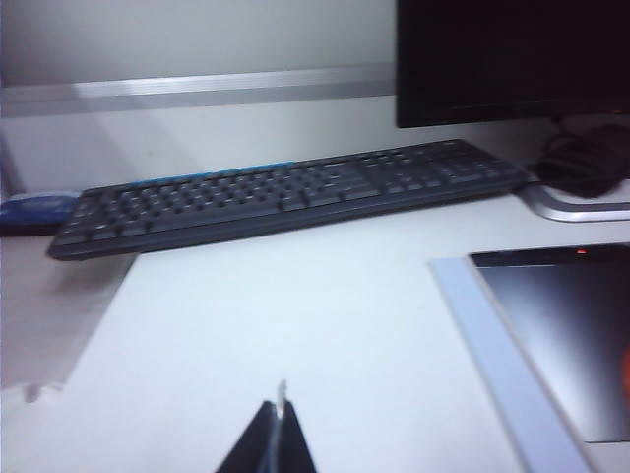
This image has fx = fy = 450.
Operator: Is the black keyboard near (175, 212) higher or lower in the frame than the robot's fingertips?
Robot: higher
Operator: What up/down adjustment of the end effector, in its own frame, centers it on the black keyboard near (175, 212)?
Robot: down by 9.6 cm
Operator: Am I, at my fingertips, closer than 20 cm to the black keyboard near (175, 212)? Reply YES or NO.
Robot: NO
